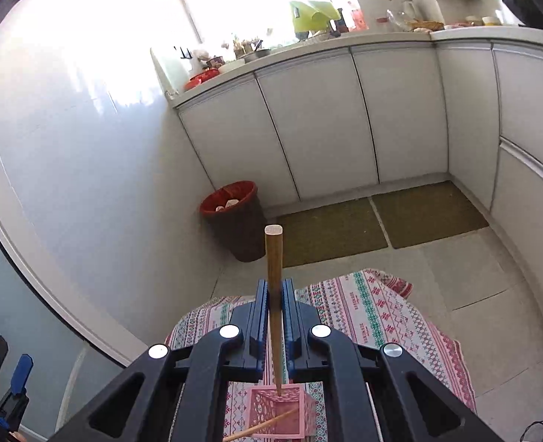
Q1. From point [239, 246], how far is the held chopstick at [273, 260]?
A1. 35.9 inches.

Q2. Which is nearer to the camera, would you say: the held chopstick at [273, 260] or point [239, 246]?
A2. The held chopstick at [273, 260].

Q3. delta depth point [205, 256] vs point [238, 425]?
A3. 27.0 inches.

Q4. How far are point [80, 227] and point [96, 223] from each other?
A4. 2.2 inches.

Q5. Quick one: how much further out is point [411, 57] than point [393, 320]?
A5. 11.4 inches.

Q6. camera to point [80, 227] distance pls
A6. 17.1 inches.

Q7. Point [411, 57] to point [238, 425], how far?
A7. 50.0 inches.

